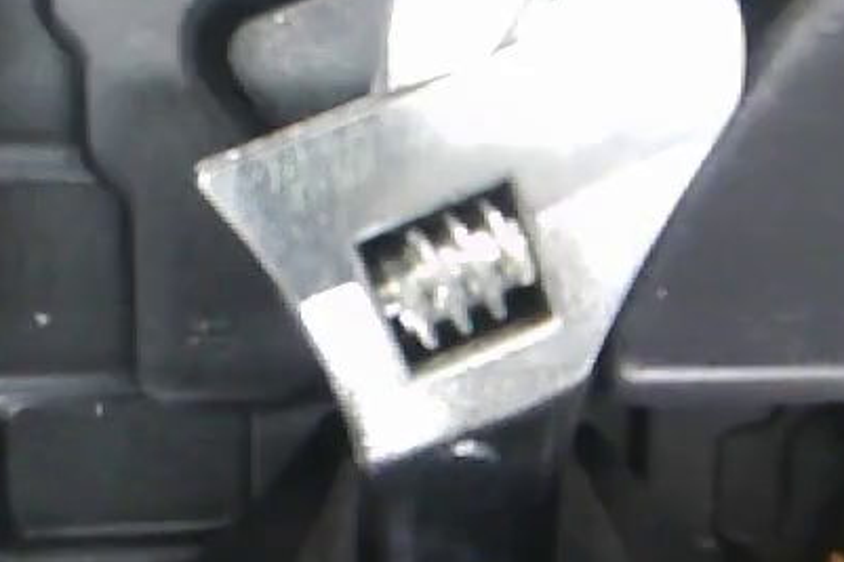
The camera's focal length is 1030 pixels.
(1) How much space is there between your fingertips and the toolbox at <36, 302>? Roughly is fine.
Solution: 0.05 m
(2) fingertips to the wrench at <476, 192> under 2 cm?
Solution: no
